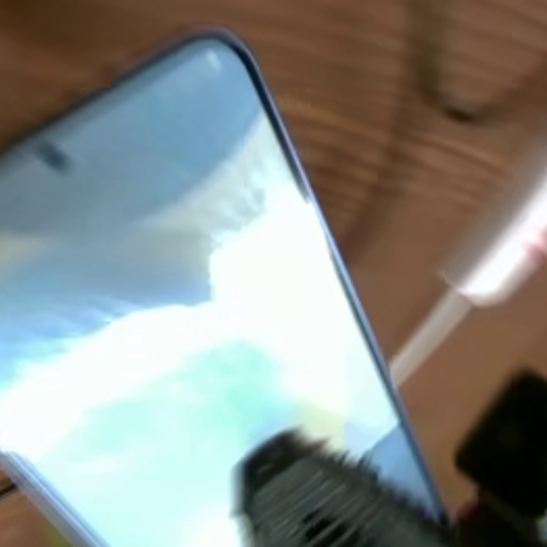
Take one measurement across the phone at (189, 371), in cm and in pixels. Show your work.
Physical size ≈ 7.6 cm
Edges: (19, 482), (344, 272)
Apparent size = √((344 − 19)² + (482 − 272)²) = 387 px
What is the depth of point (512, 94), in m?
0.332
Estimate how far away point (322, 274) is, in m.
0.136
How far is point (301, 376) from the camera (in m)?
0.144
